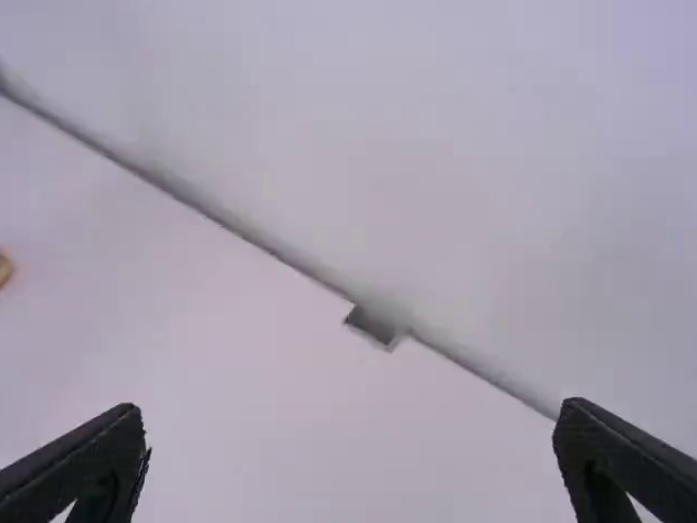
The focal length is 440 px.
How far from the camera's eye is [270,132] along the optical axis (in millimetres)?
450

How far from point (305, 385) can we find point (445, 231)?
206 mm

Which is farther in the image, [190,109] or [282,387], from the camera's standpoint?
[190,109]

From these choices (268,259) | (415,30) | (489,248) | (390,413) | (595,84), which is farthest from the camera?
(268,259)

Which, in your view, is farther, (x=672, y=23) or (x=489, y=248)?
(x=489, y=248)

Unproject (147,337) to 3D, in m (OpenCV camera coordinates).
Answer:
(-0.211, 0.079, 0.451)

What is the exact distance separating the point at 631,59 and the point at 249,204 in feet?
1.355

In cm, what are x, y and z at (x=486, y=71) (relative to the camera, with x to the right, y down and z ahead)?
(9.6, -13.2, 30.0)

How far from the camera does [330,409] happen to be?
422mm

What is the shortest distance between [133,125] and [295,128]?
28.9 cm

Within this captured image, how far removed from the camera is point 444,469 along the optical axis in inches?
15.63

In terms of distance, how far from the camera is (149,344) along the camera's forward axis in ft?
1.464

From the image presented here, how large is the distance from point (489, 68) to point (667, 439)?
1.219 feet

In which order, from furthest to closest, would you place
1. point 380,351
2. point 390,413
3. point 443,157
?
point 380,351 > point 390,413 > point 443,157

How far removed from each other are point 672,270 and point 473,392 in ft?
0.717

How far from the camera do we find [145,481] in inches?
14.37

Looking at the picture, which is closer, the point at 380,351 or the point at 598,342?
the point at 598,342

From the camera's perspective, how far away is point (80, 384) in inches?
16.24

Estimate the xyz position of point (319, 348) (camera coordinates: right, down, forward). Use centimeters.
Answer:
(-3.1, 9.3, 46.5)

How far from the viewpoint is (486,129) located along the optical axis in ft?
1.061

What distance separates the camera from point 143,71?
50.3 centimetres

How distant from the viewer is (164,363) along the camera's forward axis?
1.426 feet

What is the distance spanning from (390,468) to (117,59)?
0.549 m
